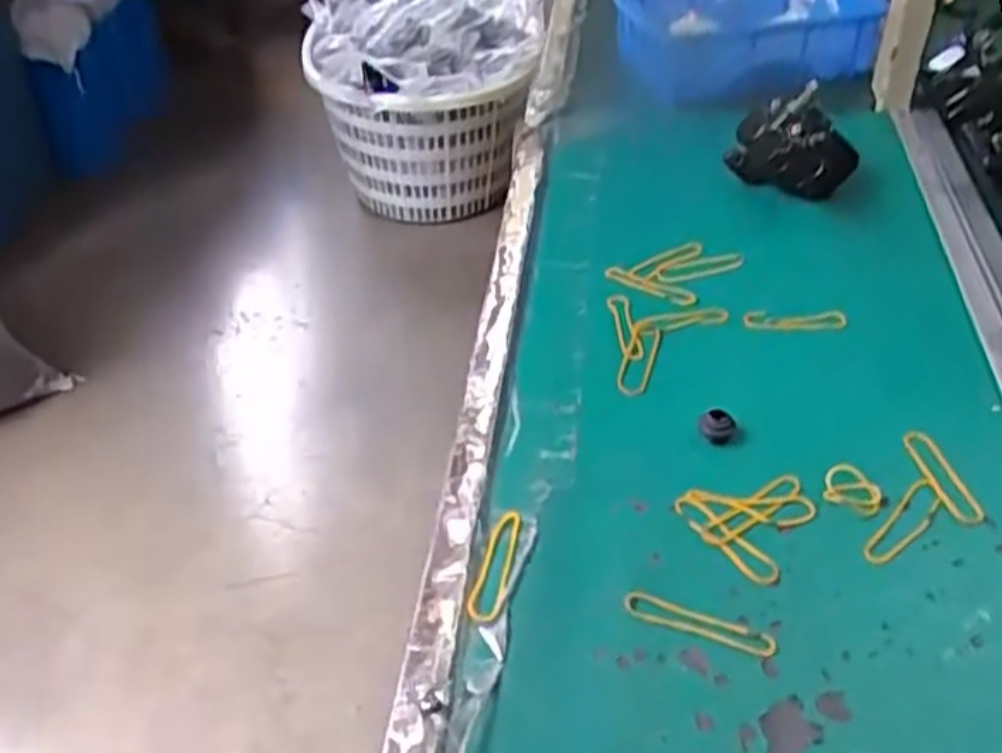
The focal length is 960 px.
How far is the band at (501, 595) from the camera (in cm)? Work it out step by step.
Edge pixels: (518, 512), (477, 623)
Physical size ≈ 5.3 cm
Apparent size = √((518 − 477)² + (623 − 512)²) = 118 px
Distance = focal length × physical size / apparent size = 960 × 5.3 / 118 = 43.1 cm
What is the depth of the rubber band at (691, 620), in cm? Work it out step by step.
Edge pixels: (623, 600), (776, 650)
Physical size ≈ 6.7 cm
Apparent size = √((776 − 623)² + (650 − 600)²) = 161 px
Distance = focal length × physical size / apparent size = 960 × 6.7 / 161 = 40.0 cm
